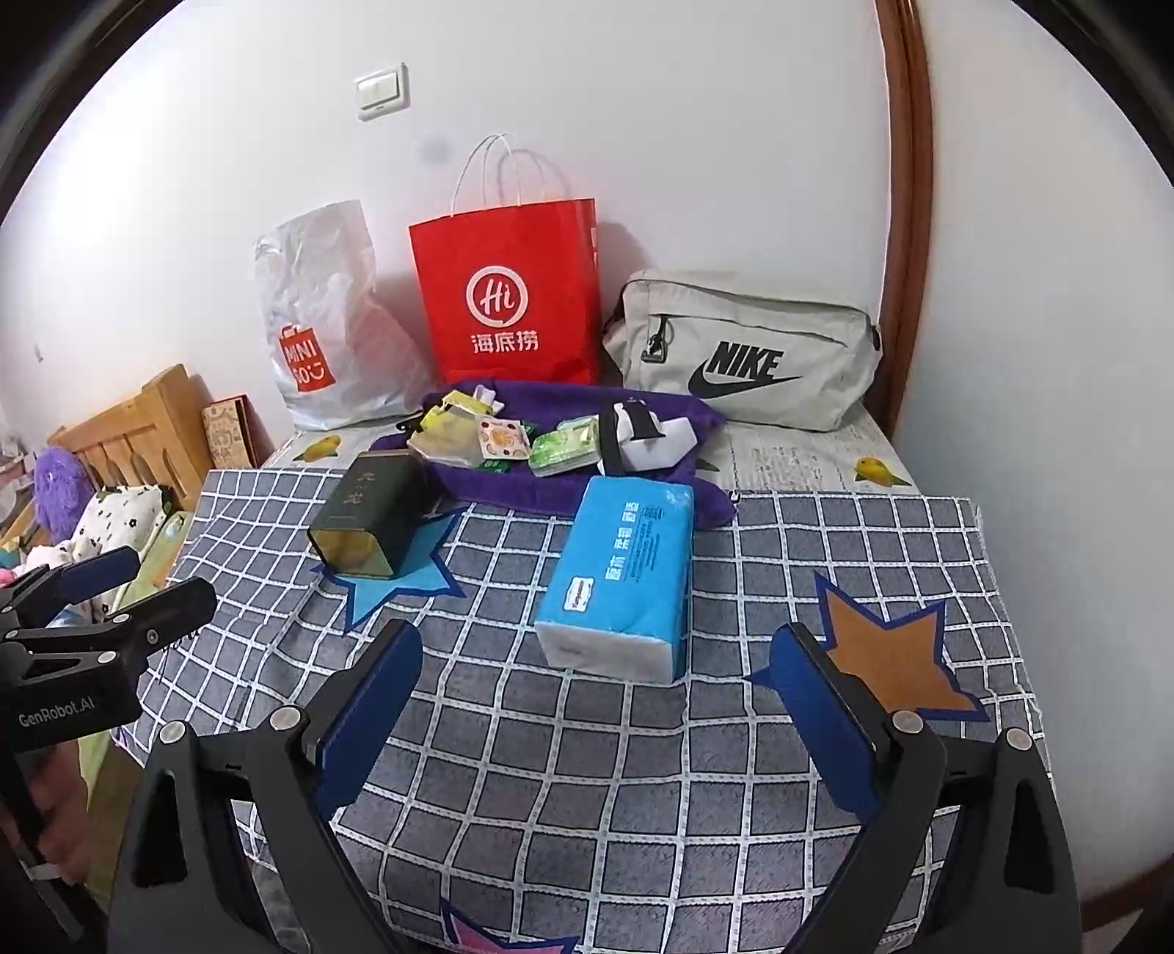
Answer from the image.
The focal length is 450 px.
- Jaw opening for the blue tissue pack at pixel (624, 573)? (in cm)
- Around 9.1 cm, I'd say.
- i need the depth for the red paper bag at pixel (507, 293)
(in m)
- About 0.532 m.
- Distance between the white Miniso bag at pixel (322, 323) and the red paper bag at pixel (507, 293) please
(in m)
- The distance is about 0.252 m.
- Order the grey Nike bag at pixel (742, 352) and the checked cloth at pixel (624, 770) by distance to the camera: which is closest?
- The checked cloth is the nearer one.
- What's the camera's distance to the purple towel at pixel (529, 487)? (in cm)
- Somewhere near 42.3 cm.
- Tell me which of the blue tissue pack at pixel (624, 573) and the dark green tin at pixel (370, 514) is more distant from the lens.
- the dark green tin
